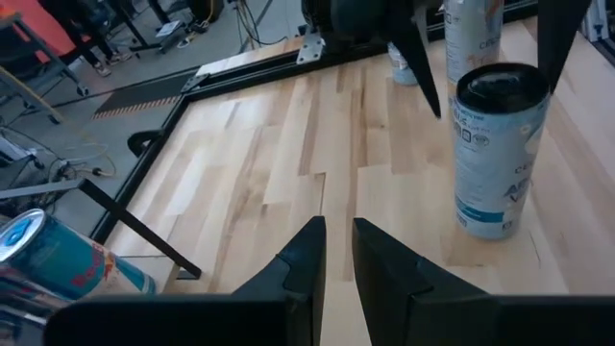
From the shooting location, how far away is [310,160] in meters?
0.456

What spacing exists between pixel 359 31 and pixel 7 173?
12.128 ft

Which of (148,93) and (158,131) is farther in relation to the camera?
(148,93)

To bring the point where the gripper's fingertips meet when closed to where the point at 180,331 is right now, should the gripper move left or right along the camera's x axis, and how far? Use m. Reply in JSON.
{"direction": "left", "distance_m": 0.025}

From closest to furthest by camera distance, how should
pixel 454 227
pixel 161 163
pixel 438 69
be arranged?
pixel 454 227, pixel 438 69, pixel 161 163

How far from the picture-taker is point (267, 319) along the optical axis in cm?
3.5

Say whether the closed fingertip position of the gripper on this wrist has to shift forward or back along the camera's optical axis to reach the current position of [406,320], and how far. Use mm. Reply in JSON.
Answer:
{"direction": "back", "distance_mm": 49}

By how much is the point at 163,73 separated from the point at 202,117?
10.714ft

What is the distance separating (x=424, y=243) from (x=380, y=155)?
142 mm

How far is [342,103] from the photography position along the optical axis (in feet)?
1.716

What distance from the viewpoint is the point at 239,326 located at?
35 mm

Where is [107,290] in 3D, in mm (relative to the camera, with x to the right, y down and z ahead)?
(-186, 105, 282)

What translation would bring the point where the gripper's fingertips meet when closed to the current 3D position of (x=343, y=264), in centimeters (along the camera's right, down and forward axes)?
(2.5, 7.6, 22.2)

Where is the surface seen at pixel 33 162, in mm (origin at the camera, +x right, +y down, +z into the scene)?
(-2572, -120, 2859)

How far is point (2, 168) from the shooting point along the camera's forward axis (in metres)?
2.792

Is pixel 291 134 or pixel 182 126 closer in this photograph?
pixel 291 134

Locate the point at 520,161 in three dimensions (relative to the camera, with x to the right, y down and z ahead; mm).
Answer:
(148, -10, 217)

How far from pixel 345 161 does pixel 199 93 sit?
1.470 feet

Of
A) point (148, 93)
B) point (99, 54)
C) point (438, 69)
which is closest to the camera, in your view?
point (438, 69)

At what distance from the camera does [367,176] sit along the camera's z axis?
1.314 ft

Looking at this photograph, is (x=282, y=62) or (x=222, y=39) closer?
(x=282, y=62)

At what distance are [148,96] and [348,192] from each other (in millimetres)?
3330

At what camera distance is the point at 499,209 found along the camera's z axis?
0.845 feet

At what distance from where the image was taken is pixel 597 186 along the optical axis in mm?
295

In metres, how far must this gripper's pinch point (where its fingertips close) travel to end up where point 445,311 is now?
0.063

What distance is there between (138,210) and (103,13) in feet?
15.652

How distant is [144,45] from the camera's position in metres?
3.946
